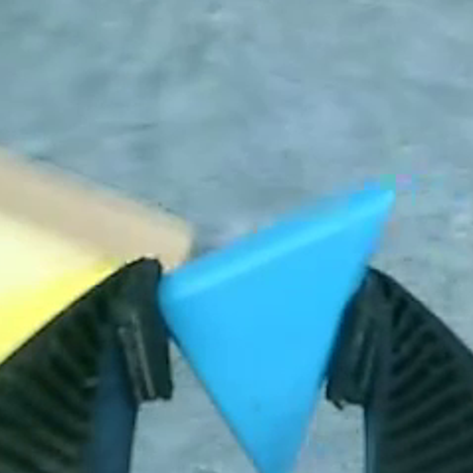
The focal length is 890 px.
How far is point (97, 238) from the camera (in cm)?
20.1
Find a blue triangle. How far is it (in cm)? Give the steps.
Location: (256, 309)
Opposite edges: (169, 278), (334, 340)
Size in the image = √((334 − 169)² + (340 − 278)²) = 176 px
True size ≈ 2.3 cm
Depth = focal length × true size / size in the image = 890 × 2.3 / 176 = 11.6 cm
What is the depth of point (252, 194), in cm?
20.5
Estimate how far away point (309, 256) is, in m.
0.113
